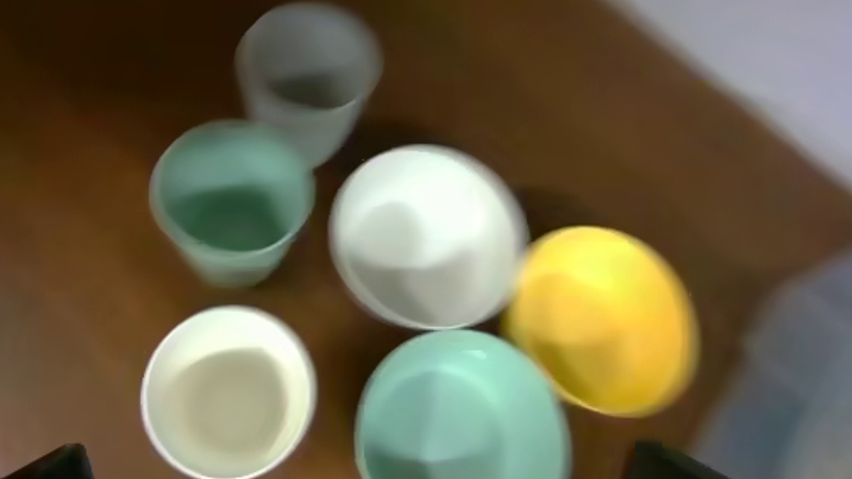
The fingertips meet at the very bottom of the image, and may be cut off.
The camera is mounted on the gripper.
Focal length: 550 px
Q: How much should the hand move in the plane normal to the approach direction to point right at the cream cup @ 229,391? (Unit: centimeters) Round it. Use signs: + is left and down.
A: 8, 13
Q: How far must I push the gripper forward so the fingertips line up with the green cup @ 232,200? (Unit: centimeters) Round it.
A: 26
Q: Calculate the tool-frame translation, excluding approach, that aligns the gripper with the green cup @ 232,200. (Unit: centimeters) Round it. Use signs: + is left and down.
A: 8, 4
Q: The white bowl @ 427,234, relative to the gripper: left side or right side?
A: right
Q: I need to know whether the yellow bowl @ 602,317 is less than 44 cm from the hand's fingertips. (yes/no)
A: yes
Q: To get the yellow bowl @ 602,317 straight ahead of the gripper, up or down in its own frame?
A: down
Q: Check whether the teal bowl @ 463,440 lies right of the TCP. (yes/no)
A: yes
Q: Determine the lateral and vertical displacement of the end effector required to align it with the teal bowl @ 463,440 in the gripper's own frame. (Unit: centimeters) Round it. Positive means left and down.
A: -6, 17
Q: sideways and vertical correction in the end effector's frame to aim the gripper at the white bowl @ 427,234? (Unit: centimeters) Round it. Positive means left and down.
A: -4, 7
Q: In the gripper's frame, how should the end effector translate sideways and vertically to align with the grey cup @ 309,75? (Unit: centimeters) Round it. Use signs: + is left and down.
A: 4, -3
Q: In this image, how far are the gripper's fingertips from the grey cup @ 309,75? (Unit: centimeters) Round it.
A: 31
